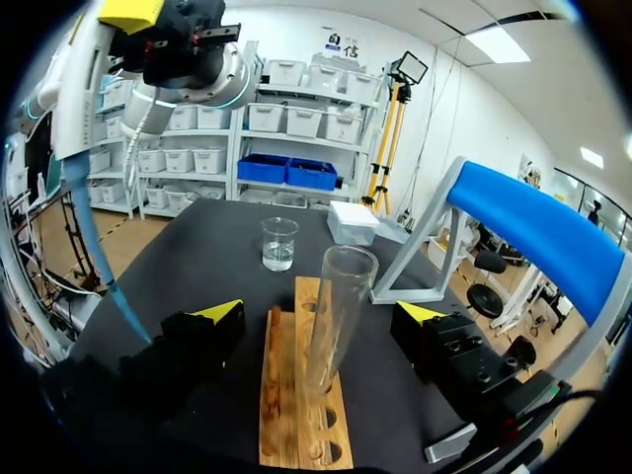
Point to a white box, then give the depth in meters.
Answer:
(353,222), 0.485 meters

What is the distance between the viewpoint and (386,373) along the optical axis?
0.22m

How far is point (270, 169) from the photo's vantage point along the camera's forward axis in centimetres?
161.2

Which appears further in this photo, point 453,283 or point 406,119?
point 406,119

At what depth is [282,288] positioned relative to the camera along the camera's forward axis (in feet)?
1.12

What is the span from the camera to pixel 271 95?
1704 millimetres

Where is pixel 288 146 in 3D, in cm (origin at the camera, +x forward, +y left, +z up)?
(209.7, 33.9, 90.8)

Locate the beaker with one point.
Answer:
(278, 242)

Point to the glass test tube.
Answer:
(336, 297)

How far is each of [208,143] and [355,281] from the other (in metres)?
2.37

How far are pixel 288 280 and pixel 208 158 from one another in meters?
1.72

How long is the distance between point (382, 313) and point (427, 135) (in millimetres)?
2517

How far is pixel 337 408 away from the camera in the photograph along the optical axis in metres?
0.11

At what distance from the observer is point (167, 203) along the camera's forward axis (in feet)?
5.90

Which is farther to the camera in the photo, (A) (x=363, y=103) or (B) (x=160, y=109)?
(A) (x=363, y=103)

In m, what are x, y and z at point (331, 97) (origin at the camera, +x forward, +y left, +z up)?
(1.429, -0.088, 1.076)

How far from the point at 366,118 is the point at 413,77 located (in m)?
0.72

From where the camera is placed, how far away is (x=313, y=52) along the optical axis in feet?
5.29

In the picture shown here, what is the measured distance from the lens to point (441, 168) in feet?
7.72
